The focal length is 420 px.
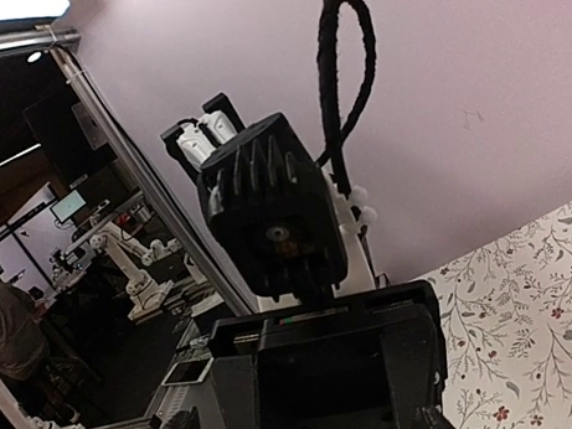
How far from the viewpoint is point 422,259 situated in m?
0.785

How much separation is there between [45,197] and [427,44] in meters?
4.209

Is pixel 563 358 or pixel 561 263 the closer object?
pixel 563 358

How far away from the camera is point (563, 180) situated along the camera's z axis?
67.2 cm

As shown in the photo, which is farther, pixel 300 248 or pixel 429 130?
pixel 429 130

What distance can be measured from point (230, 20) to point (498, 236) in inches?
24.65

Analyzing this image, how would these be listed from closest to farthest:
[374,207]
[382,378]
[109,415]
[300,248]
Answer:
[300,248] → [382,378] → [374,207] → [109,415]

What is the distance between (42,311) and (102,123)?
3.032 metres

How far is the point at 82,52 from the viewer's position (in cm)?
71.9

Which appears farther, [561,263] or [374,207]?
[374,207]

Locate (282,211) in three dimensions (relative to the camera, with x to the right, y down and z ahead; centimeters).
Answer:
(-0.1, -0.1, 12.6)

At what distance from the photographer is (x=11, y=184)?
4.253 metres

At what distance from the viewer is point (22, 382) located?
89.61 inches

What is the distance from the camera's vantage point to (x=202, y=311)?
107.8 cm

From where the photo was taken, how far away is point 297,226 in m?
0.132

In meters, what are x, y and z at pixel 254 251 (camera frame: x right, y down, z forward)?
(-0.010, 0.012, 0.141)

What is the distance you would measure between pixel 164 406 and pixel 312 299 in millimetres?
808

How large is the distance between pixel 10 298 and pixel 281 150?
270.2cm

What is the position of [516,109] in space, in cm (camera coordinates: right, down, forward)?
(39.7, -18.1, 64.2)

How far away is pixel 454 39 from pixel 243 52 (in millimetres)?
353

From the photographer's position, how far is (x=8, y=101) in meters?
3.802

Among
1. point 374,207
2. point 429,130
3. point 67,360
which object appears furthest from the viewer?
point 67,360

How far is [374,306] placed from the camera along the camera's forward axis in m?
0.174
